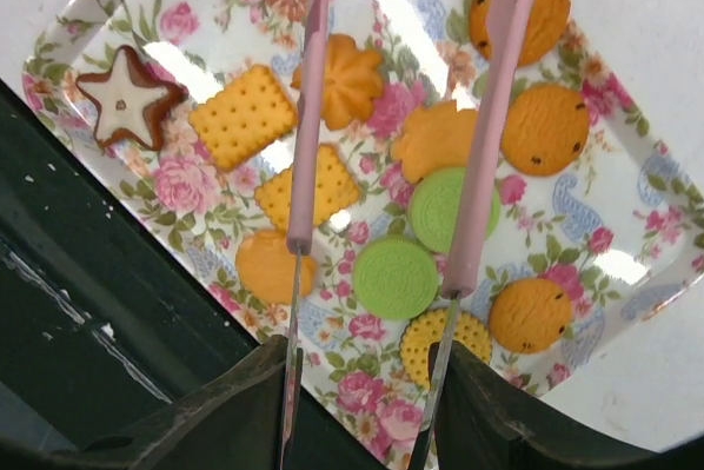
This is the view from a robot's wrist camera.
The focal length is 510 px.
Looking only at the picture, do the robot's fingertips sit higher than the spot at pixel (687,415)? yes
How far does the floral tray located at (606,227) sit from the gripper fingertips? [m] approximately 0.170m
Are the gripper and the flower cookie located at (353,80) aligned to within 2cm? yes
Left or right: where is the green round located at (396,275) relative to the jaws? right
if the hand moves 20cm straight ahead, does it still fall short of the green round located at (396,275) no
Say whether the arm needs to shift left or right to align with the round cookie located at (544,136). right
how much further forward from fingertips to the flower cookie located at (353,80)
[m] approximately 0.140m
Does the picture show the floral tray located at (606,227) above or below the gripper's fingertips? above
